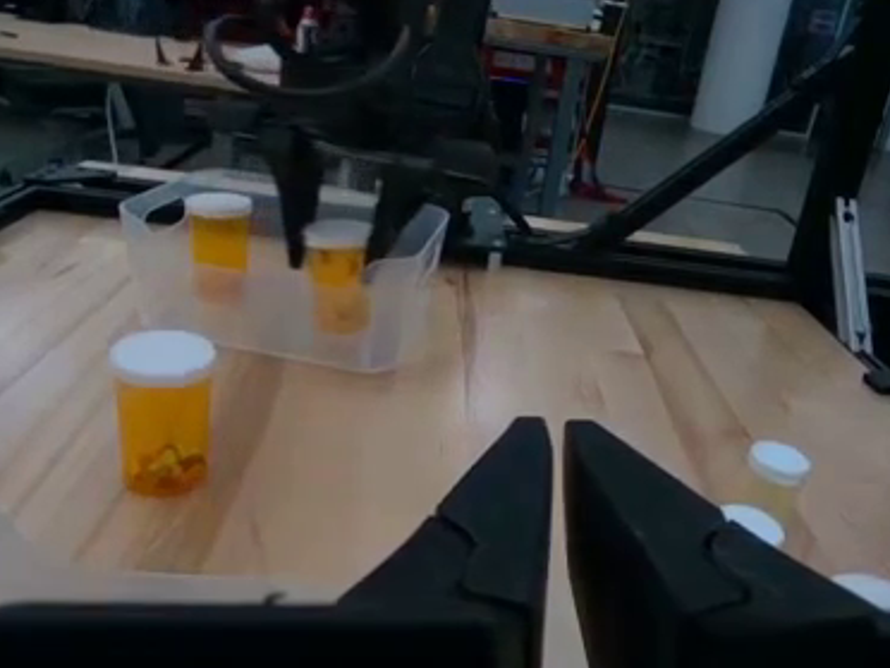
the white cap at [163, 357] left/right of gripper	left
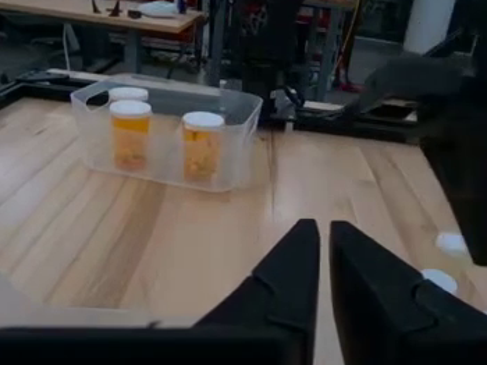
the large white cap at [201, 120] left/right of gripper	left
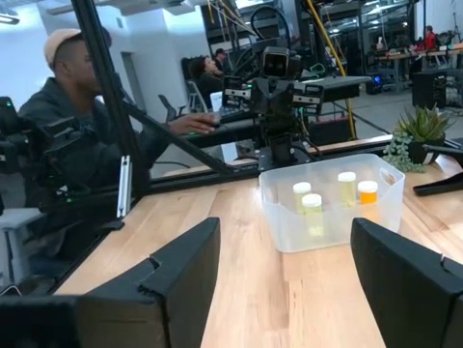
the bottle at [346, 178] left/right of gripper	right
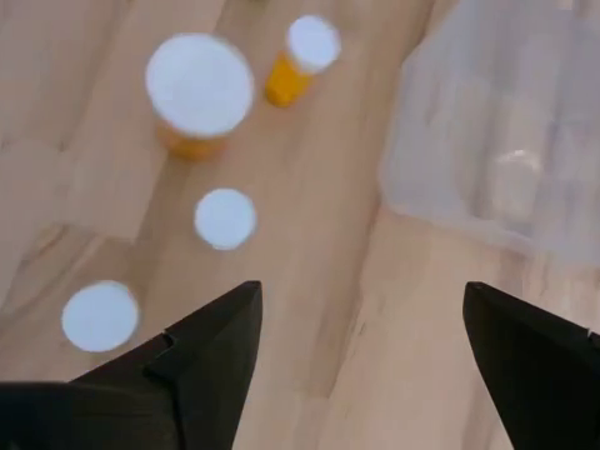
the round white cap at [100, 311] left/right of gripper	left
